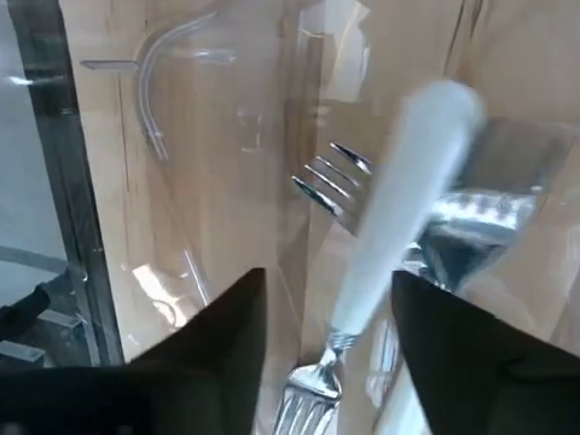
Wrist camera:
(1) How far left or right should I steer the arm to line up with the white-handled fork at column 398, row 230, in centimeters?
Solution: 1.8 centimeters to the right
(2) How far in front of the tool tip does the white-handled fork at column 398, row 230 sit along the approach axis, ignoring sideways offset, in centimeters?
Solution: 1.3 centimeters
